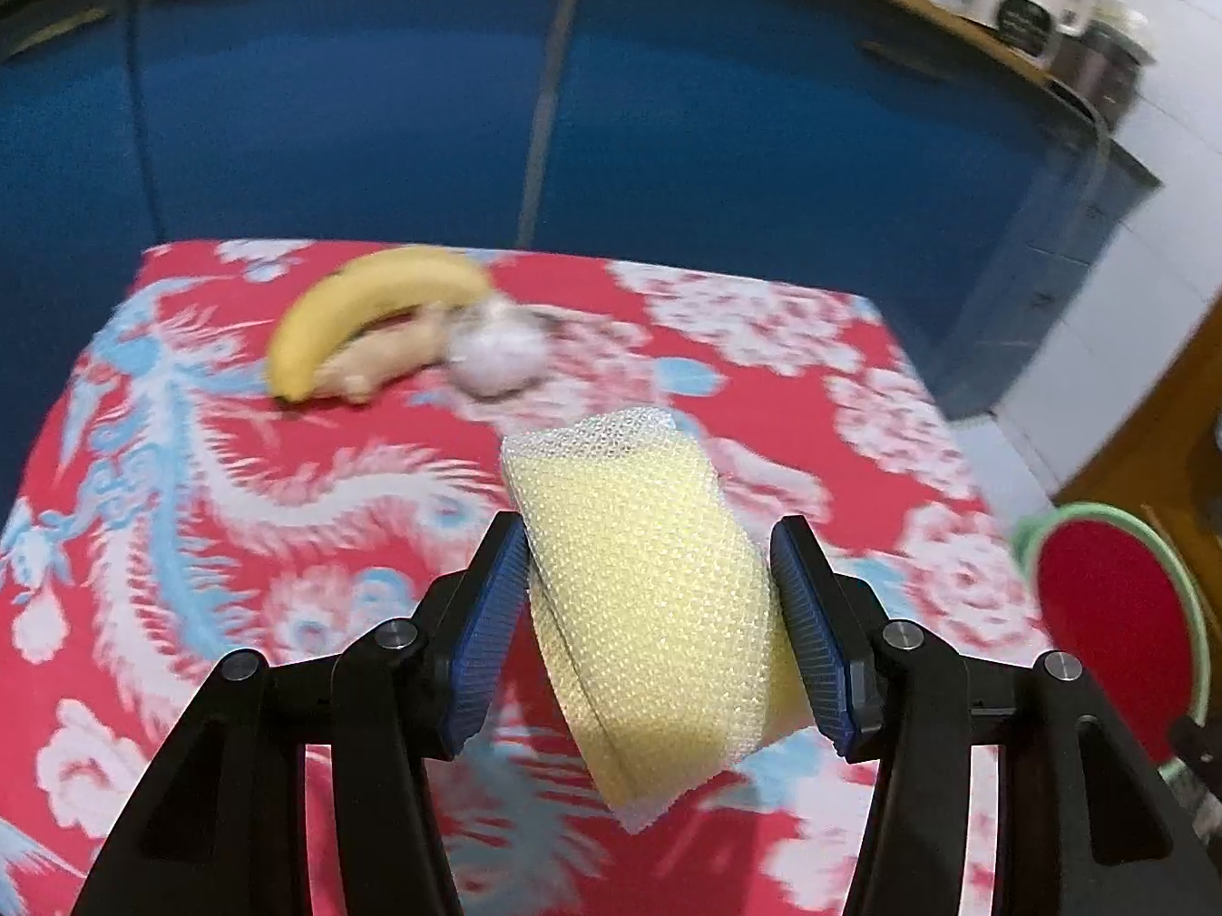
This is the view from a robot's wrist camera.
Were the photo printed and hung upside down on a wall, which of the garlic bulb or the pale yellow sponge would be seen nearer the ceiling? the pale yellow sponge
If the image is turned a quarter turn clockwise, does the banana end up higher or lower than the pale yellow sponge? higher
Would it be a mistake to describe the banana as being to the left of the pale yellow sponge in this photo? no
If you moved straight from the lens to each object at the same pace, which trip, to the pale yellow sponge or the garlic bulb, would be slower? the garlic bulb
